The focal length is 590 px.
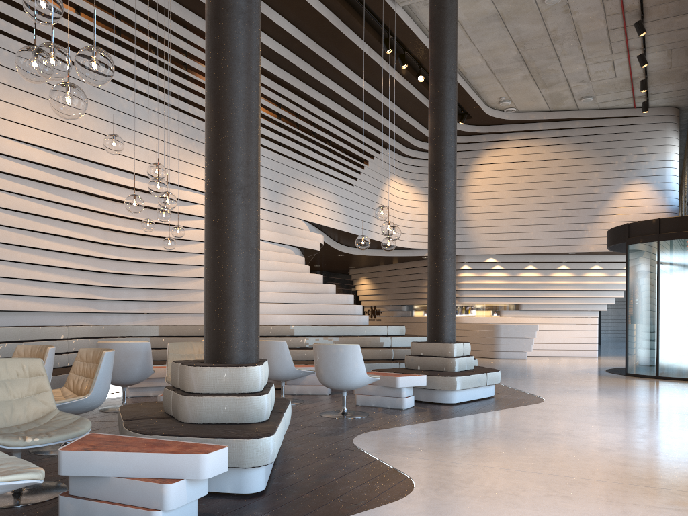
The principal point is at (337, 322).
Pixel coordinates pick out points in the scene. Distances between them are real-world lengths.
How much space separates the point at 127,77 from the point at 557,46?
7.97 m

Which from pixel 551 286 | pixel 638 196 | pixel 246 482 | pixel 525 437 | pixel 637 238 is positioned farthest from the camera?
pixel 551 286

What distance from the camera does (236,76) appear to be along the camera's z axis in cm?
388

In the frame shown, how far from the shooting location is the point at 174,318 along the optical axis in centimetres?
887

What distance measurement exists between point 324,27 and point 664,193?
9.41 metres

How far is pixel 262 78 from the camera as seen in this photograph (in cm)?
1013

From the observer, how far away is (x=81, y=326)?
7912 millimetres

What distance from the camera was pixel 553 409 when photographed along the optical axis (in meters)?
6.69

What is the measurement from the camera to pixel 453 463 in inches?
164

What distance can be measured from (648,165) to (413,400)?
11004 millimetres

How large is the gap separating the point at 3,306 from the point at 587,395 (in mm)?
7246

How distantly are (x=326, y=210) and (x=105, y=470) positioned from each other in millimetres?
9644

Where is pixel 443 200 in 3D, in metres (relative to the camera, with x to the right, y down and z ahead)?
(1.39, -1.59, 7.75)

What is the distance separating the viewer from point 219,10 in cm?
388

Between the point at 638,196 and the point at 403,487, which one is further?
the point at 638,196

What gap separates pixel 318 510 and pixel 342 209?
10.0 metres

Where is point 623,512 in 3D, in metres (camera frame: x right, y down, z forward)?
(1.50, 1.00, 3.10)

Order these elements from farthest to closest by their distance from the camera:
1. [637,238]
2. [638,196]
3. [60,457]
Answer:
1. [638,196]
2. [637,238]
3. [60,457]

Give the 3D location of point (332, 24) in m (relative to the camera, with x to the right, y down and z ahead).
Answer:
(-0.08, -4.81, 9.57)

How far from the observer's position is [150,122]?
310 inches

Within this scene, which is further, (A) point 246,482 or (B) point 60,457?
(A) point 246,482

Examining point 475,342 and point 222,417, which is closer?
point 222,417

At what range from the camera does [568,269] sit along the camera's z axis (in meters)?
15.6
